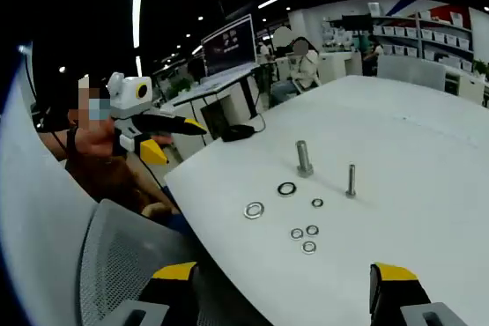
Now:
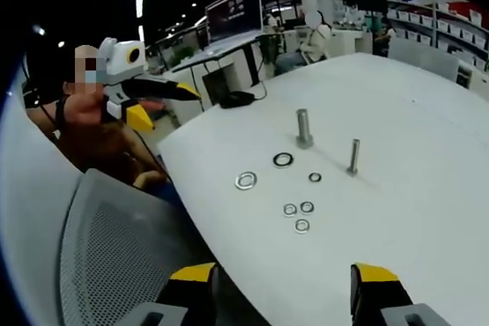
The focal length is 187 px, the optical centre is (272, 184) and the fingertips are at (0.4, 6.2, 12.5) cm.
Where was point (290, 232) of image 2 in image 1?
[299, 254]
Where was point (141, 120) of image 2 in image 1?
[154, 153]
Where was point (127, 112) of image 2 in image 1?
[140, 146]
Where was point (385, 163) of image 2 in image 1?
[381, 182]
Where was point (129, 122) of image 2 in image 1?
[142, 155]
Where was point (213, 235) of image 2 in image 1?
[227, 261]
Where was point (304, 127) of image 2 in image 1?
[304, 157]
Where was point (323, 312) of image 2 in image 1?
[339, 322]
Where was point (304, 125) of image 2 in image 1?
[303, 155]
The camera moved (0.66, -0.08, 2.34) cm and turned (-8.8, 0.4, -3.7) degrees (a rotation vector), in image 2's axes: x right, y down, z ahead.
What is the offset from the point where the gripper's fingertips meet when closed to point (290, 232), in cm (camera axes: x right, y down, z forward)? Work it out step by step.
In image 1: (299, 254)
Lens distortion: small
Without the rotation = (299, 254) rotated by (8.8, -0.4, 3.7) degrees = (293, 224)
Parallax in y = 224 - 232 = -8 px, too small to triangulate
Depth ≈ 22.3 cm
Right of the camera = (x - centre x) * depth / focal length = (290 - 272) * 22.3 / 187 = 2.1 cm
Down from the camera = (y - centre y) * depth / focal length = (232 - 184) * 22.3 / 187 = 5.7 cm
Offset = (right, down, depth) - fingertips = (2.1, 5.7, 22.3) - (0.4, 6.2, 12.5) = (1.7, -0.5, 9.8) cm
Would the fingertips close on that exact spot? no
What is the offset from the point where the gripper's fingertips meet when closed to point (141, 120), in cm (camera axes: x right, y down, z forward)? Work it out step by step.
In image 1: (154, 153)
Lens distortion: too large to triangulate
Depth ≈ 17.4 cm
Right of the camera ≈ -15.7 cm
Down from the camera ≈ -7.8 cm
Offset = (right, down, depth) - fingertips = (-15.7, -7.8, 17.4) - (0.4, 6.2, 12.5) = (-16.1, -14.0, 4.9) cm
Would the fingertips close on that exact spot? no
